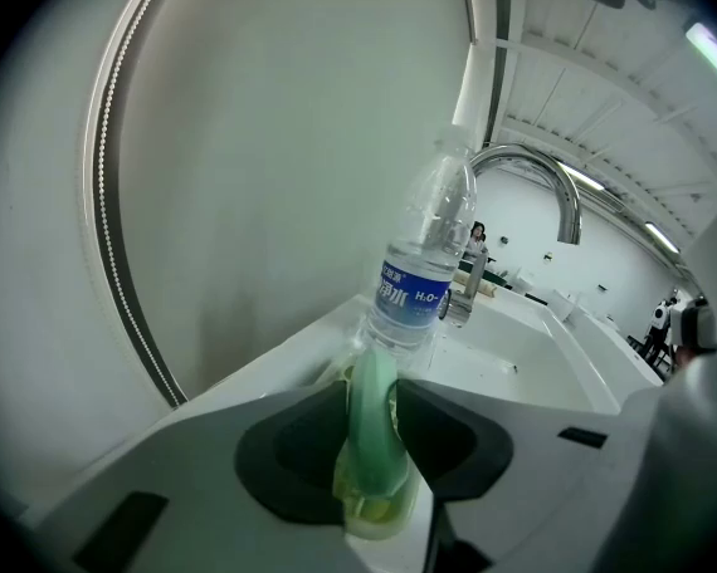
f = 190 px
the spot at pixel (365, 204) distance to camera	55.7 cm
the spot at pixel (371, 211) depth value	61.0 cm
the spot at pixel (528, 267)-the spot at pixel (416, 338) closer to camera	The spot at pixel (416, 338)
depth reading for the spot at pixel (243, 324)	34.8 cm
